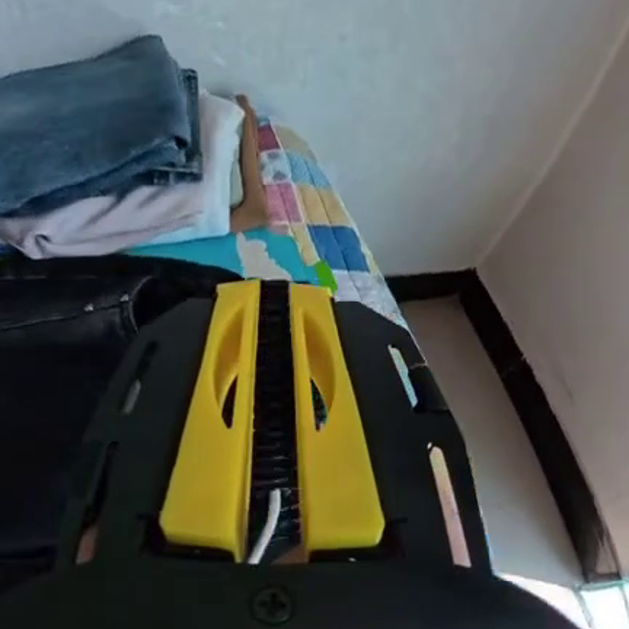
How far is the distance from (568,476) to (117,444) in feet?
4.385

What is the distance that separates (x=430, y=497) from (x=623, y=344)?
1.126 metres

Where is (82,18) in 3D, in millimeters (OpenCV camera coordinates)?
(-339, -441, 445)

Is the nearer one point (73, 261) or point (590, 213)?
point (73, 261)

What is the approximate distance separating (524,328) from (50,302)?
4.173ft

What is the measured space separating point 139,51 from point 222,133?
0.189 meters

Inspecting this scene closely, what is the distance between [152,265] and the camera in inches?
14.06

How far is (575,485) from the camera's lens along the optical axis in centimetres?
101.6

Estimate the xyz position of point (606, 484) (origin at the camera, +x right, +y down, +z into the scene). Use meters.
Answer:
(0.812, 0.472, 0.927)

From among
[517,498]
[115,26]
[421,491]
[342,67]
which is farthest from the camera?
[517,498]

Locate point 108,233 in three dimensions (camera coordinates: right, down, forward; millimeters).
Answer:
(-201, -78, 362)

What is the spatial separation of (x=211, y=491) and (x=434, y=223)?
1.140 meters

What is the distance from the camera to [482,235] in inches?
48.15

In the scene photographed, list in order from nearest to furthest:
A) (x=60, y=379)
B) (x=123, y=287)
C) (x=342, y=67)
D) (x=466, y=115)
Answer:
(x=60, y=379)
(x=123, y=287)
(x=342, y=67)
(x=466, y=115)

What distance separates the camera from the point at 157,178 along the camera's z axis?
0.364 metres

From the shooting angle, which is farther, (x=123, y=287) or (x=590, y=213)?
(x=590, y=213)

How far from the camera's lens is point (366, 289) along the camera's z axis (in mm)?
487

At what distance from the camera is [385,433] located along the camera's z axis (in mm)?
77

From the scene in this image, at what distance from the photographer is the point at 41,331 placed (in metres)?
0.297

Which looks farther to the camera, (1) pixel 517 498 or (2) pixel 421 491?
(1) pixel 517 498

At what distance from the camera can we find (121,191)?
1.181 ft

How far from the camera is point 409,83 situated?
0.722m

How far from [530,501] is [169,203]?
1243mm
